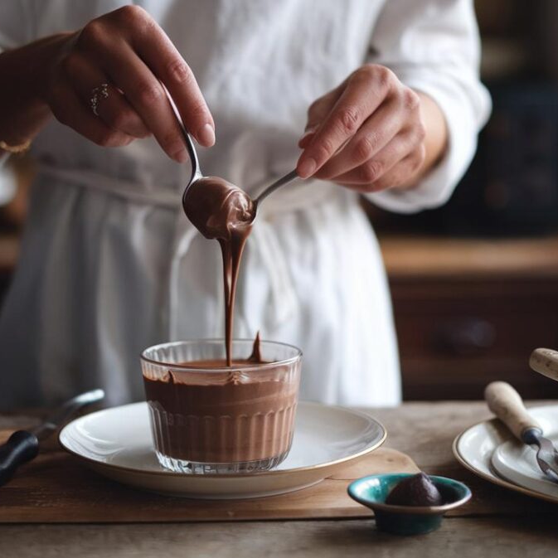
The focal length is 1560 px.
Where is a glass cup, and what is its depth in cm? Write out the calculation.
Position in the image: (221, 405)
Opposite edges: (146, 399), (295, 409)
Size in the image = sqrt((295 - 146)^2 + (409 - 399)^2) = 149 px
Physical size ≈ 8.7 cm
Distance = focal length * physical size / size in the image = 1560 * 8.7 / 149 = 91.1 cm
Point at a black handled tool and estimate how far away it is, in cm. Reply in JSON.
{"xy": [18, 449], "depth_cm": 93.2}
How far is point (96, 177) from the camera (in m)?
1.198
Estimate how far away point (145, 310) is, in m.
1.192
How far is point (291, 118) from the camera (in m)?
1.177
